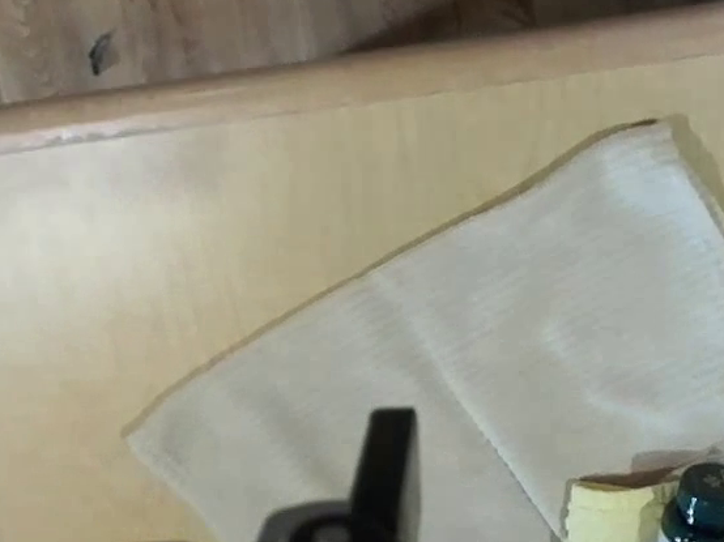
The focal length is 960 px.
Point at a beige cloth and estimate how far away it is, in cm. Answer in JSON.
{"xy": [565, 332], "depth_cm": 53.9}
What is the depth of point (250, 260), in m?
0.538
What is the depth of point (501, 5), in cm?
122.3
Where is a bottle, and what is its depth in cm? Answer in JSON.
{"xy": [703, 541], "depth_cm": 53.1}
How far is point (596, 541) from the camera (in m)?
0.569
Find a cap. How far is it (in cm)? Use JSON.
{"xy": [715, 489], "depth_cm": 53.1}
